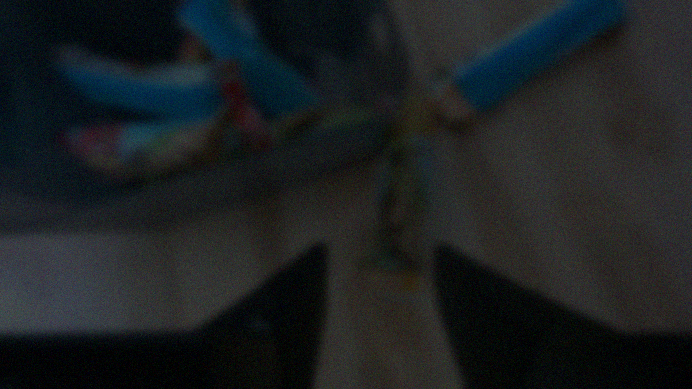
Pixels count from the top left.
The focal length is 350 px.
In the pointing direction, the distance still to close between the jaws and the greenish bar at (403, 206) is 7 cm.
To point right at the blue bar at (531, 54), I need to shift 9 cm to the right and 6 cm up.
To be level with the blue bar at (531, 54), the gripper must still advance 12 cm.
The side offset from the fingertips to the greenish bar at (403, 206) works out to 2 cm to the right.
